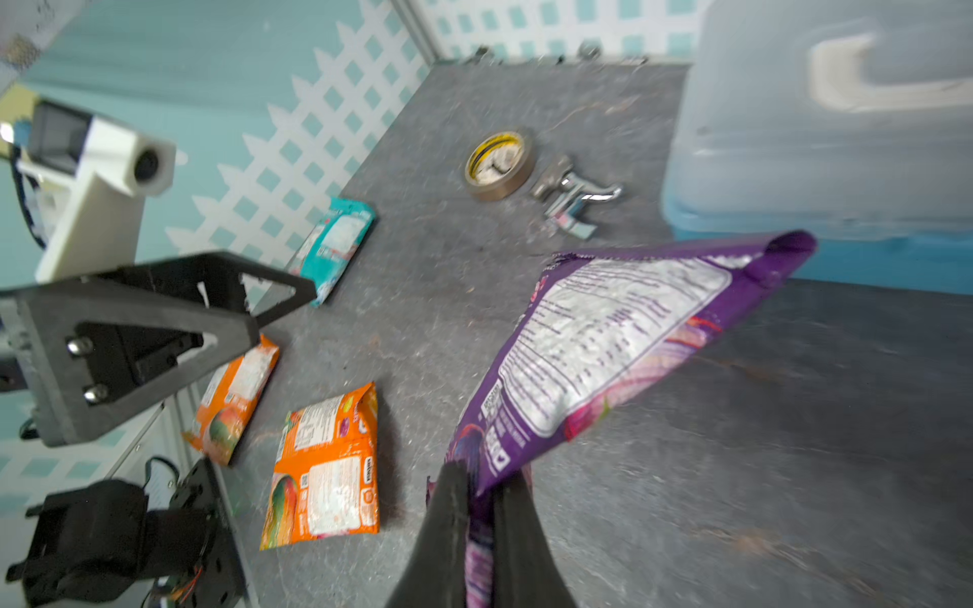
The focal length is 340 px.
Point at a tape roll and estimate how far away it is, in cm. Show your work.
Location: (498, 167)
Opposite edges: (467, 190), (532, 140)
Apparent size = √((532 - 467)² + (190 - 140)²) = 82 px
Actual size ≈ 9.8 cm
Depth = focal length · actual size / apparent size = 340 · 9.8 / 82 = 40.6 cm
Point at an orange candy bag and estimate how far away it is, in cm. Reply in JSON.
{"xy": [326, 484], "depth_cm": 34.0}
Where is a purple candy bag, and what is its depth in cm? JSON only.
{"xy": [626, 309], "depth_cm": 9.2}
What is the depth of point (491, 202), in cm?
43.8
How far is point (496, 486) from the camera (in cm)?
9.0
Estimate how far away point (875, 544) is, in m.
0.19
